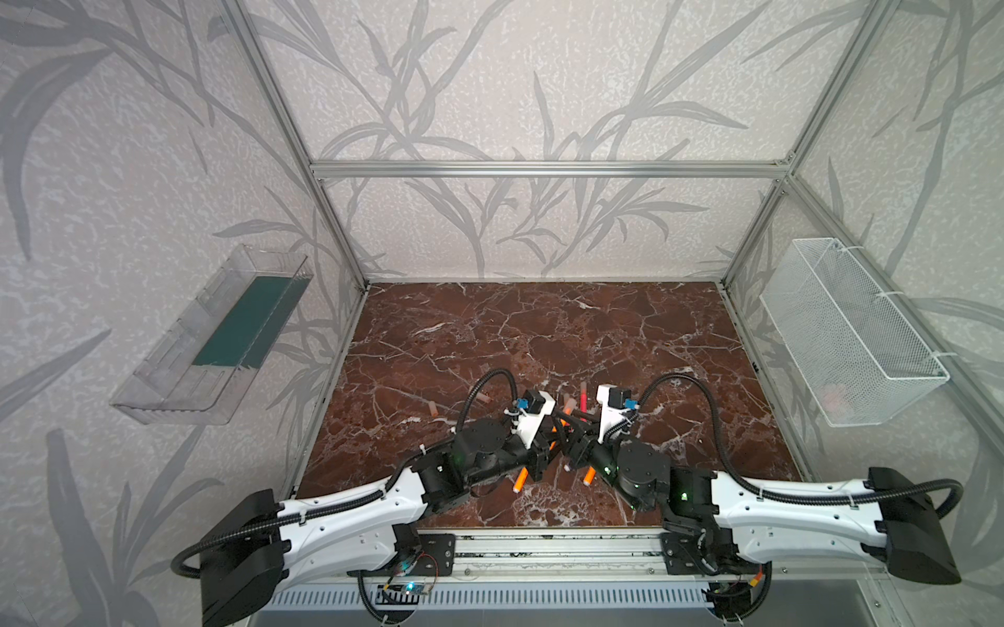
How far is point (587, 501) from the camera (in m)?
0.819
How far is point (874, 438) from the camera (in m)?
0.766
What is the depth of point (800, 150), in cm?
91.8
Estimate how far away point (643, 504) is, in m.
0.562
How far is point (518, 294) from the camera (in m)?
1.206
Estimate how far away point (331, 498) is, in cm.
48.5
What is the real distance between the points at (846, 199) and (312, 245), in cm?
127.4
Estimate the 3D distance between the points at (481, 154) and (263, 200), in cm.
49.7
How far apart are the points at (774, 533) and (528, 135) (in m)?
0.918
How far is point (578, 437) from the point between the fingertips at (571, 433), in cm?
8.5
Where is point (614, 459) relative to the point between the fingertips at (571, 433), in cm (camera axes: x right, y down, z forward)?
5.4, 0.7, -10.8
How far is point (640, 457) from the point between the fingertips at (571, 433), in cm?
19.9
